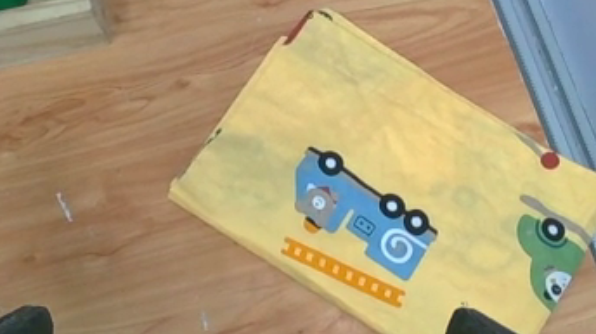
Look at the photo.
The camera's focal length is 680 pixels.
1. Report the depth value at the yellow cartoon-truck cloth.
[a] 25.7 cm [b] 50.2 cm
[b] 50.2 cm
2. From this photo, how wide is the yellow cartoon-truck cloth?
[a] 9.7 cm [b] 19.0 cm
[b] 19.0 cm
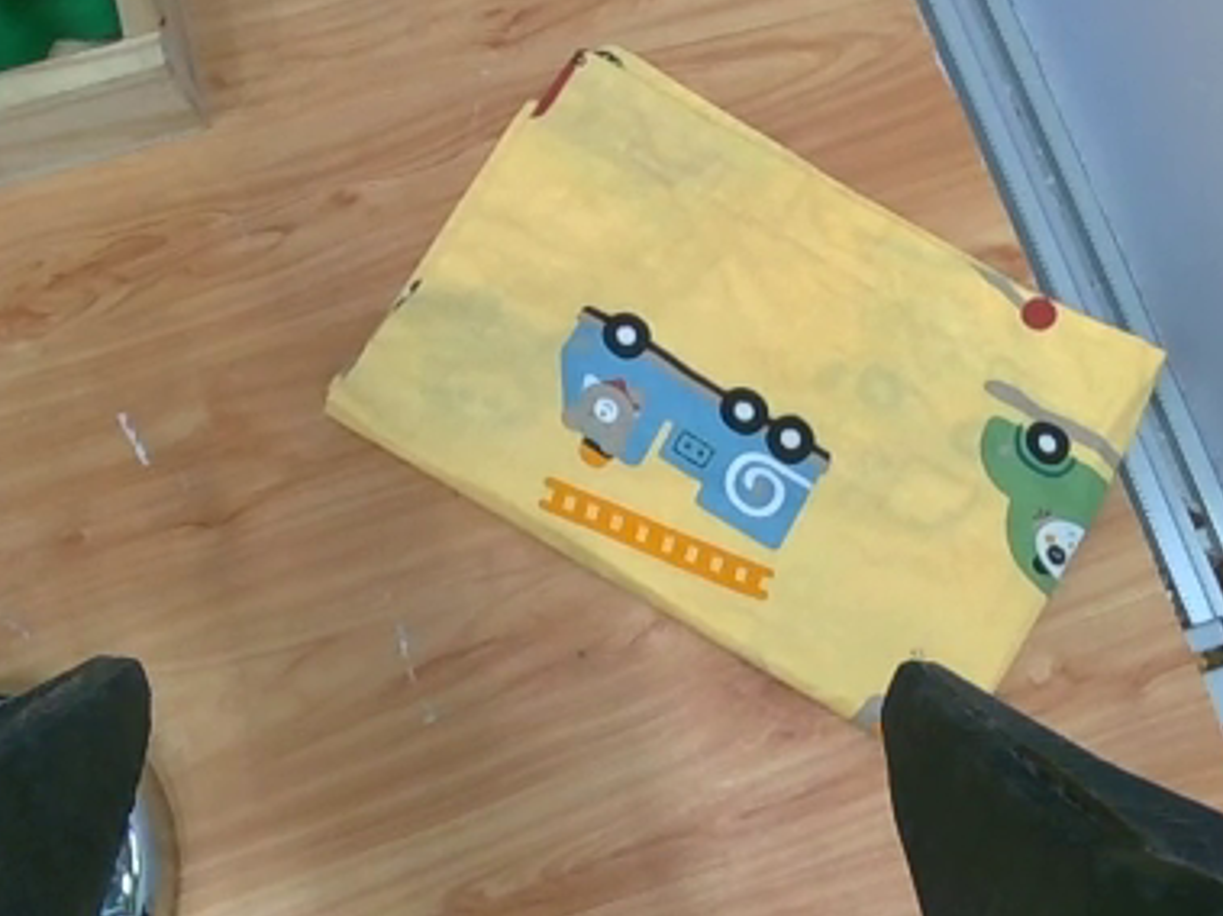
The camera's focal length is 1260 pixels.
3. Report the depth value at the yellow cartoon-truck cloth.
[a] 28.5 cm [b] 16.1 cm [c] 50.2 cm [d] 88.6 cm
[c] 50.2 cm
